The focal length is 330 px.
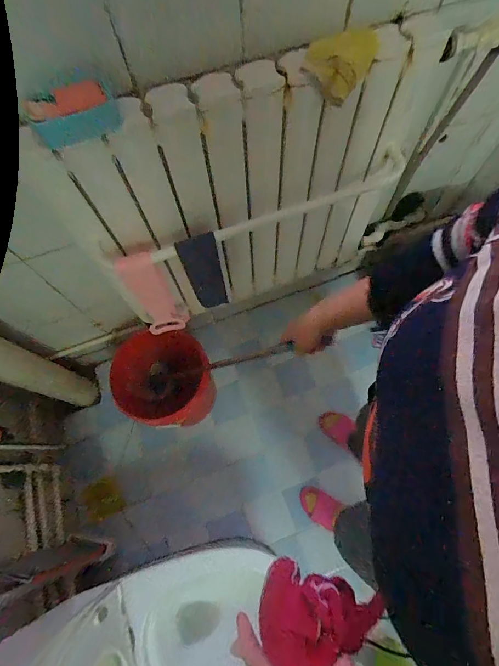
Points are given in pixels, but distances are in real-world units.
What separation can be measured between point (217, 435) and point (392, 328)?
4.102 feet

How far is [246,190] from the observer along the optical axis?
2.379ft

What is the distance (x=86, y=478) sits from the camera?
4.004 ft

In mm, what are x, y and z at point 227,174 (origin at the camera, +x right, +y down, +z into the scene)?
(-45, -323, 682)

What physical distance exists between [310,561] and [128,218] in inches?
49.28

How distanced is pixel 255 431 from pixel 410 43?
49.75 inches

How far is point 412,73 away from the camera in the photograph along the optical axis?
67.3cm

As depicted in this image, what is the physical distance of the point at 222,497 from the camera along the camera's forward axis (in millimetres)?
1352

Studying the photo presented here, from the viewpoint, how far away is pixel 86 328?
1.210 metres

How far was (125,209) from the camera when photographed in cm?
65.3

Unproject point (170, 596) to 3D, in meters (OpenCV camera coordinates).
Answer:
(-0.231, 0.771, 0.979)

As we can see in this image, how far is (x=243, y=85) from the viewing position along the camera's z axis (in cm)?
56.8

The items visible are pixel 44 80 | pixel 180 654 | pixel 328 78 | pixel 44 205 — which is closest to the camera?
pixel 44 80

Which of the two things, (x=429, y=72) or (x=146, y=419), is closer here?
(x=429, y=72)

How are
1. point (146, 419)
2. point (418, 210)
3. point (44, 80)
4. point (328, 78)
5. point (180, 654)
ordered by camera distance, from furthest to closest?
point (418, 210)
point (146, 419)
point (180, 654)
point (328, 78)
point (44, 80)

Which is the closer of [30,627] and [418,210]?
[30,627]

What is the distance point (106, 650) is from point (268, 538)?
621 mm

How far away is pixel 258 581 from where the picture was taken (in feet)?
3.543

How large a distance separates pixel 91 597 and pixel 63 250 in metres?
0.895

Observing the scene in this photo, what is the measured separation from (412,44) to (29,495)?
149.3 cm

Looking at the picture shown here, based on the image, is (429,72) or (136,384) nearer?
(429,72)

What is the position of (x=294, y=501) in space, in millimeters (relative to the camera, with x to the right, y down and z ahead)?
(176, 657, 1301)

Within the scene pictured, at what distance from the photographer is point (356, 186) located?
90.2 centimetres
